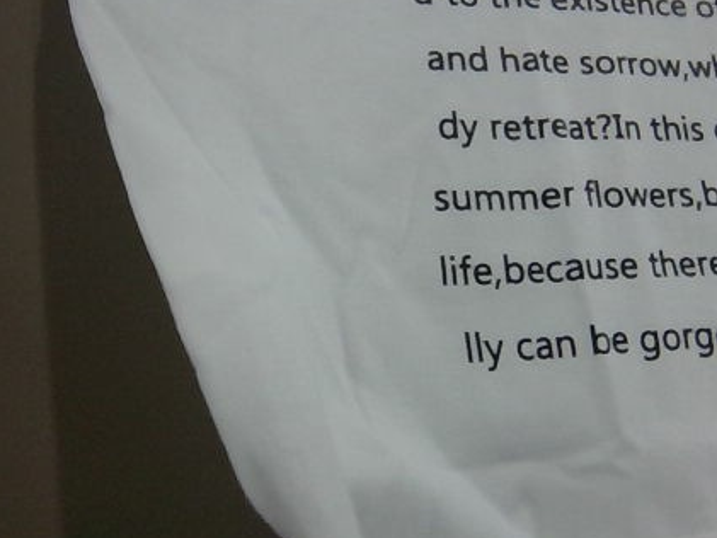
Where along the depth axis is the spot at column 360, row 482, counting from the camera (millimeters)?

211 millimeters.

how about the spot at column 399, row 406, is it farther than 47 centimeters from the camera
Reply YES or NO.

NO.

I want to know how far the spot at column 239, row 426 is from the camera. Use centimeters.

18.0 centimeters.

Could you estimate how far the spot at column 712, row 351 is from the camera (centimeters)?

25.1 centimeters.

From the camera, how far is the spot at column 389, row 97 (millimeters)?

238 millimeters.

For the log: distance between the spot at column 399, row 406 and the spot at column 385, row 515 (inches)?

1.1 inches.

